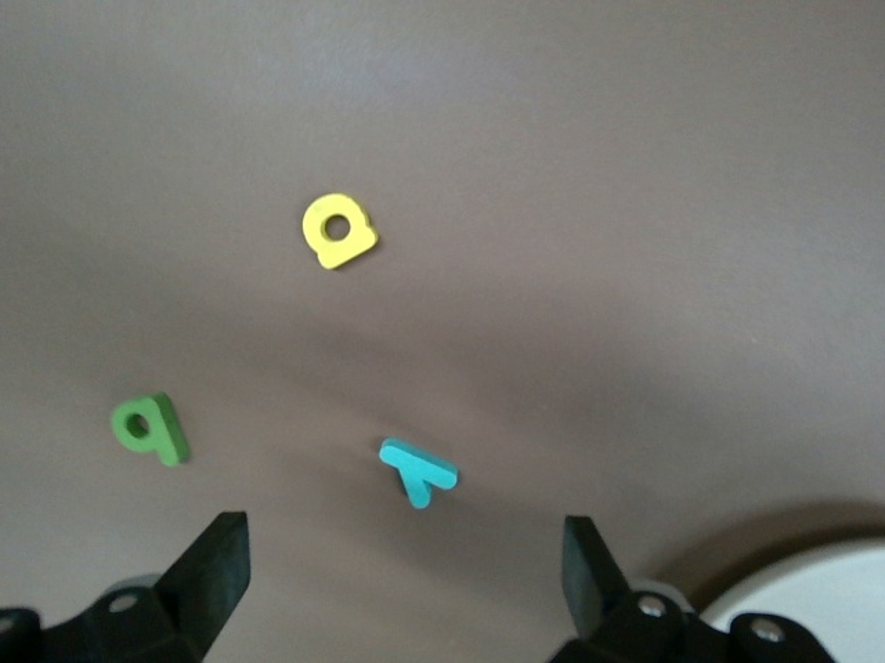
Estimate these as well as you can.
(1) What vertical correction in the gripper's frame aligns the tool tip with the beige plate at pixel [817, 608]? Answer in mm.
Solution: down by 72
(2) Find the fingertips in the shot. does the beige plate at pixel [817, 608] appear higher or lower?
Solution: lower
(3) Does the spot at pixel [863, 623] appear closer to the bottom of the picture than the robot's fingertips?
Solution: yes
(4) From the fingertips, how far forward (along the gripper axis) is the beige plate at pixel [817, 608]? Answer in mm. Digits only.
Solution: 65
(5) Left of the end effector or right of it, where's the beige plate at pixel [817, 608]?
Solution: right
